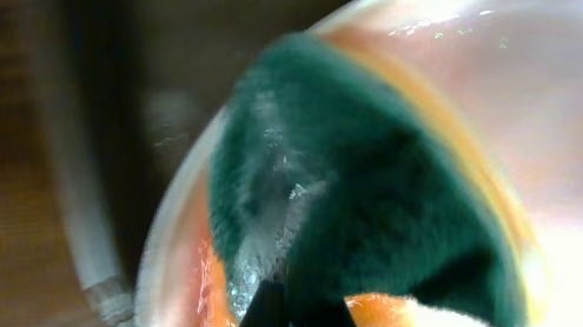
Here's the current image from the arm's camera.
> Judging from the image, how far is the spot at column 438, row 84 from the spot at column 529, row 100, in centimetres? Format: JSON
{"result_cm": 2.6}
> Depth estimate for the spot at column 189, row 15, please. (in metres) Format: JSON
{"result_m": 0.090}
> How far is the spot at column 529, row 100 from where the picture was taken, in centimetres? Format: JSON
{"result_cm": 10.2}
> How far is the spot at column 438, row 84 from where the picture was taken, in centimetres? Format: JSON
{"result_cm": 10.2}
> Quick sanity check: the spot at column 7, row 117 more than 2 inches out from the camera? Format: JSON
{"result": true}
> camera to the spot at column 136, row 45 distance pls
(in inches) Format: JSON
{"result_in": 3.6}
